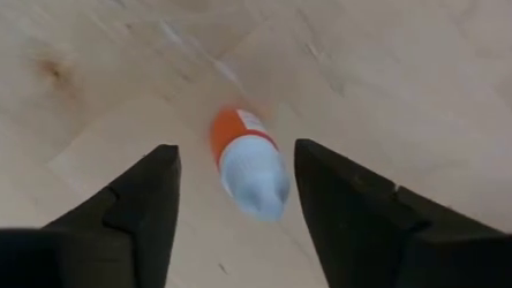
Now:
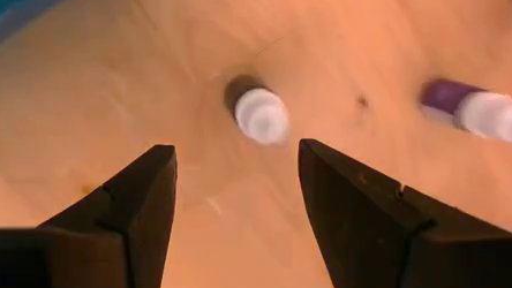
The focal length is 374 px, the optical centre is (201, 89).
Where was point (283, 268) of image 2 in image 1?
hidden
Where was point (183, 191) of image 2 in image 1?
[182, 56]
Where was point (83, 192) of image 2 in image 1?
[42, 70]
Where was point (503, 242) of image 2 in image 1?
on the gripper
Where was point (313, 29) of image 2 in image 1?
out of view
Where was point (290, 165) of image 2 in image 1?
[328, 3]
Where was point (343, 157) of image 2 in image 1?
on the gripper
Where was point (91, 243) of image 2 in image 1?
on the gripper
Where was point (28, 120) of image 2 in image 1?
out of view
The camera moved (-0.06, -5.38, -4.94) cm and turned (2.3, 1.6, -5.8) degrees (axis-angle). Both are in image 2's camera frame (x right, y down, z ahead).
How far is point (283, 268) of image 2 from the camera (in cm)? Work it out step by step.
Same point in image 1: hidden, so can't triangulate
Depth by eye ≈ 18.4 cm
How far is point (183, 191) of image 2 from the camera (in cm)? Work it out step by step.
Same point in image 1: (182, 56)
Lens distortion: small
Corrected for the turn = (182, 56) rotated by (-2.3, -1.6, 5.8) degrees = (174, 69)
Shift in y = 69 − 191 = -122 px
Pixels from centre = 69 − 89 = -20 px
Depth = (focal length × move down − pixels from centre × move ahead) ÷ shift = (374 × (-5.38) − (-20) × (-4.94)) ÷ (-122) = (-2012.12 − 98.8) ÷ (-122) = -2110.92 ÷ (-122) = 17.3 cm
